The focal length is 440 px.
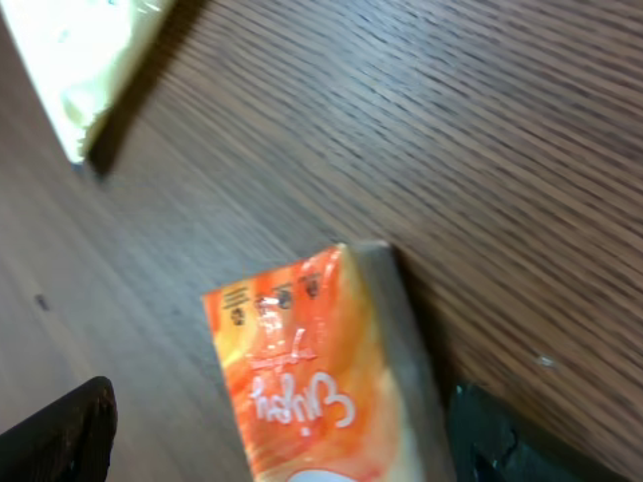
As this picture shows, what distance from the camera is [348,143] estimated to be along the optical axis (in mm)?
129

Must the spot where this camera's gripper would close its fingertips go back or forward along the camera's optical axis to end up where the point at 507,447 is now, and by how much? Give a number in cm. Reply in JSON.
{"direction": "back", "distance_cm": 2.1}

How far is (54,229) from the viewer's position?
214mm

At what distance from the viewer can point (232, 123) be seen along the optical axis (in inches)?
5.96

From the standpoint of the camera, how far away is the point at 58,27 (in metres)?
0.173

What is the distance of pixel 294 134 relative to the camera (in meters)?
0.138

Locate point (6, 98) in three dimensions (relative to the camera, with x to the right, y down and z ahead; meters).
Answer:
(-0.185, -0.084, 0.236)

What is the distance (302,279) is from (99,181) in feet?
0.440

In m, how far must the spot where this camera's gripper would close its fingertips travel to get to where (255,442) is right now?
0.032

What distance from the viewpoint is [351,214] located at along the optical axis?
0.130 m

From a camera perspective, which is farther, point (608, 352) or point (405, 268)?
point (405, 268)

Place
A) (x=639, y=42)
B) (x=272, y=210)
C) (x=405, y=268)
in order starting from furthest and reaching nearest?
(x=272, y=210)
(x=405, y=268)
(x=639, y=42)

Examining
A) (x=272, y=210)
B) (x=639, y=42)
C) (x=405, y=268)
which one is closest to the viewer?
(x=639, y=42)

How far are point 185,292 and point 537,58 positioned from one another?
13.5cm

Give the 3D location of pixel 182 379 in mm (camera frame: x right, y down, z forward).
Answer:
(-55, 55, 169)

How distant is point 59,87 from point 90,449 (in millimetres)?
157

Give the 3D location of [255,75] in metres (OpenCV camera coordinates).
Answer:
(-0.023, -0.056, 0.145)

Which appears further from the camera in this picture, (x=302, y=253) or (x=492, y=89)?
(x=302, y=253)

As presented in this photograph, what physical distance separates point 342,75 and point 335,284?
65 millimetres

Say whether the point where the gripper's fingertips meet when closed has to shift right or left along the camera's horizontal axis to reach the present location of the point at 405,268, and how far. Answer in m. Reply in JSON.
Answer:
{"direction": "right", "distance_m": 0.032}

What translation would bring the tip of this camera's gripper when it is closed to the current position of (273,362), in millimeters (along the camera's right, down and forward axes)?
(-3, -3, 18)

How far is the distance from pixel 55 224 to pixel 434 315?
195 mm

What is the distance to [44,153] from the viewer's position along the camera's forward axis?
216 millimetres

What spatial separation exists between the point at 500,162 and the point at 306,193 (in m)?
0.056

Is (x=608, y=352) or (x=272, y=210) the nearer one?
(x=608, y=352)

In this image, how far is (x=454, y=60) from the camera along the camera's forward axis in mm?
114

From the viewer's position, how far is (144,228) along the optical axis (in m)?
0.177
